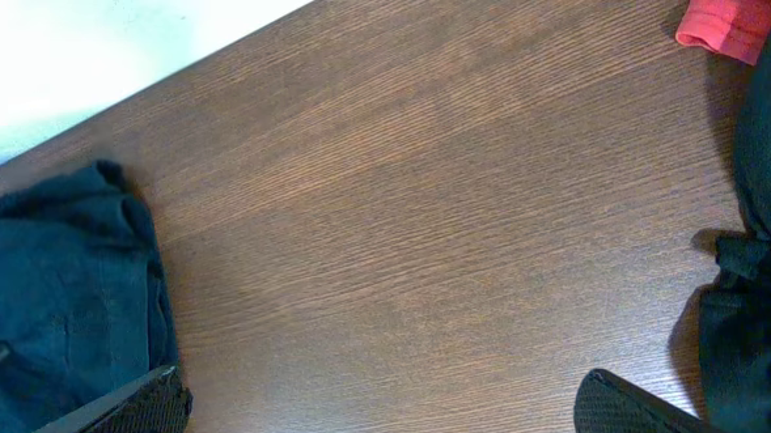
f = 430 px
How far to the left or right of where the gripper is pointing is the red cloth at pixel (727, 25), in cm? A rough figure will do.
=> For the red cloth at pixel (727, 25): 22 cm right.
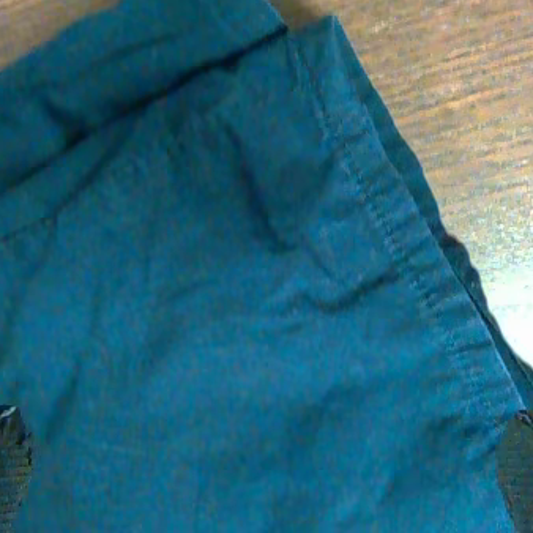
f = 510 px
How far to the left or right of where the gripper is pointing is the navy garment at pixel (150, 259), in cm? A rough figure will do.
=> For the navy garment at pixel (150, 259): 4 cm left.
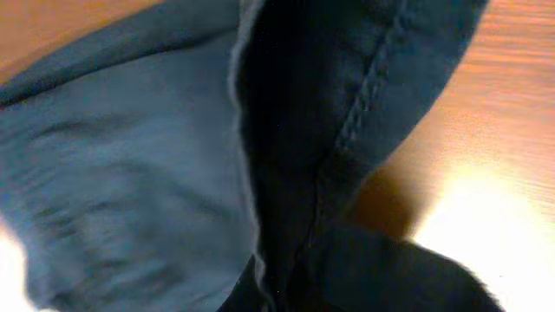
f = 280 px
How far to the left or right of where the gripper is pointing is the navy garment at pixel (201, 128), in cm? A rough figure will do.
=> For the navy garment at pixel (201, 128): 6 cm left.
